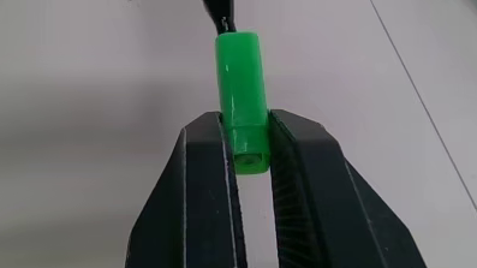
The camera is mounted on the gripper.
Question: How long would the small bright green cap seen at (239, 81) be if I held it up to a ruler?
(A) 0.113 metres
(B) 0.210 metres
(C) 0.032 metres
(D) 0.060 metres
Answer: (C)

